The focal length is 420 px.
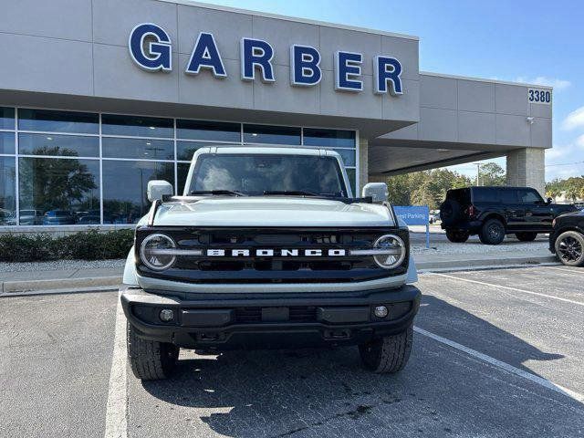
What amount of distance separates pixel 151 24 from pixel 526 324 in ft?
37.8

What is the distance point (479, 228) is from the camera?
577 inches

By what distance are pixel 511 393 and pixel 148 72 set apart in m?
11.5

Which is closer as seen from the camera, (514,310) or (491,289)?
(514,310)

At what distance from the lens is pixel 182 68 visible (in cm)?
1193

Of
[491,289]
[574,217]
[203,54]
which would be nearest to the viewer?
[491,289]

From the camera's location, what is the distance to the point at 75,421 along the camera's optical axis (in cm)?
292

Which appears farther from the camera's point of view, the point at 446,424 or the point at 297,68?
the point at 297,68

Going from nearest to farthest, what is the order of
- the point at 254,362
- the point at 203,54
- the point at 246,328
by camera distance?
the point at 246,328 < the point at 254,362 < the point at 203,54

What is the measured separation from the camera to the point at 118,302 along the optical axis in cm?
664

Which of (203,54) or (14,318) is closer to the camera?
(14,318)

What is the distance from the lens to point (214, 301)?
8.93ft

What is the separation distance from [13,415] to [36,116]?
1199 cm

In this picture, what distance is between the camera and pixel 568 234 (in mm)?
10156

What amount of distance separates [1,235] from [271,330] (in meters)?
10.8

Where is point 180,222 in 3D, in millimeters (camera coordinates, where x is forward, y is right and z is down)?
(2877, -764, 22)

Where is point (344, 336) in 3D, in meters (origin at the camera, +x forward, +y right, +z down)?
(2.87, 0.36, 0.80)

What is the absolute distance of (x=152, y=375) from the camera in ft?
10.9

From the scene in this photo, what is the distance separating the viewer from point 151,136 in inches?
532

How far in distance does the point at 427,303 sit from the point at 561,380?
2.86 m

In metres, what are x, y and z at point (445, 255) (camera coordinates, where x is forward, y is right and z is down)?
(11.76, 4.30, 1.01)

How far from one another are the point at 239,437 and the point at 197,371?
1131mm

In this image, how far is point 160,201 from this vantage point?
3.38 metres
